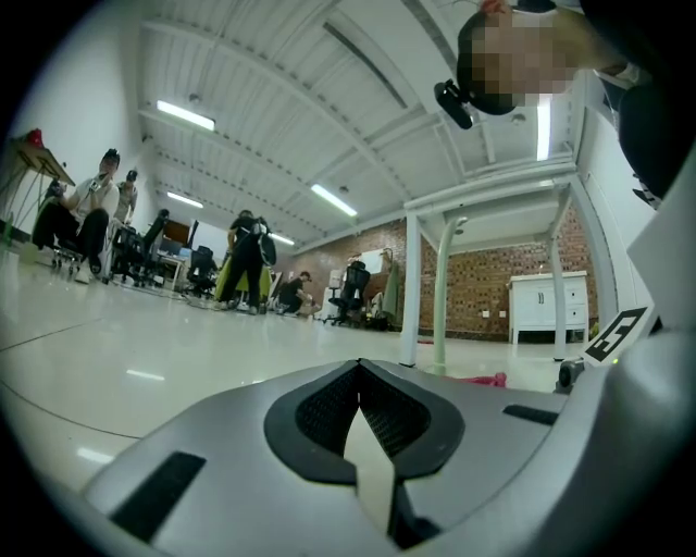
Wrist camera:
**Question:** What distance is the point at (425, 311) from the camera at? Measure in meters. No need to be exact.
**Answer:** It's about 2.70 m away.

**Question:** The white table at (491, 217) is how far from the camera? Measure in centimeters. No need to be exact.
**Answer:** The depth is 56 cm.

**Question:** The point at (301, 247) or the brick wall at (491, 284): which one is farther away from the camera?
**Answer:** Farther: the point at (301, 247)

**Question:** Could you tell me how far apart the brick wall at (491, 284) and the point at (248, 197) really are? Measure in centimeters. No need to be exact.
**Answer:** The distance is about 591 cm.

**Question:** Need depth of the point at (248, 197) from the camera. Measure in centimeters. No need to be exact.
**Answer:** It's 392 cm away.

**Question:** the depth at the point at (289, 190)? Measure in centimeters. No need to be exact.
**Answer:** Somewhere near 371 cm.

